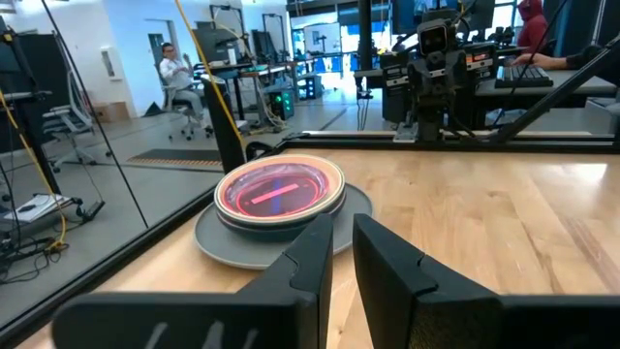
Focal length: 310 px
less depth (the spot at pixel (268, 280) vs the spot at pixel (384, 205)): the spot at pixel (268, 280)
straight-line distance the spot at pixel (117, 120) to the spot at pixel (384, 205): 6508 millimeters
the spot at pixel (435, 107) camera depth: 697 millimeters
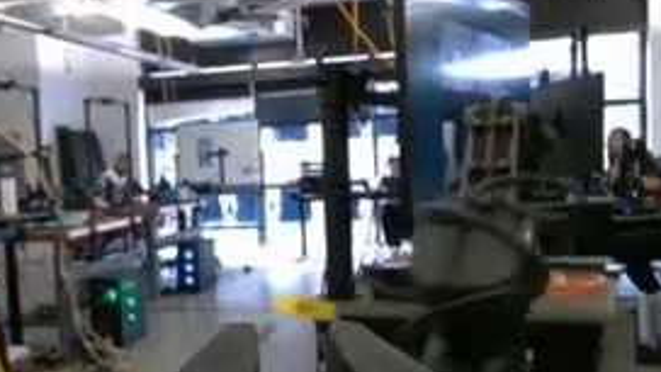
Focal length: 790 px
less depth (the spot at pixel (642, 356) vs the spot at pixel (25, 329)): the spot at pixel (642, 356)
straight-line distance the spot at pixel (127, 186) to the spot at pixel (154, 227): 333 millimeters
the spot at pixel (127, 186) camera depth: 5126 millimeters
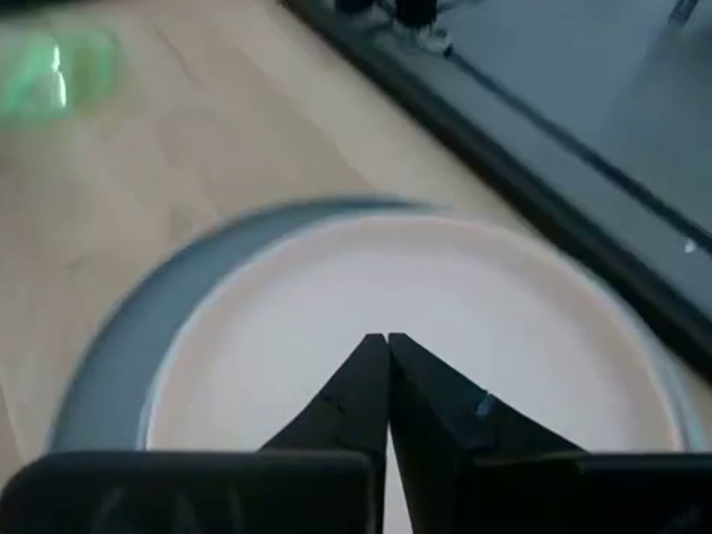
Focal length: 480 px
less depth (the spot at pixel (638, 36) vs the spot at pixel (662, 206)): the spot at pixel (662, 206)
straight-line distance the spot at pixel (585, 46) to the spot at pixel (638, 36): 275 millimeters
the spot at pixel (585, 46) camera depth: 2091 millimeters
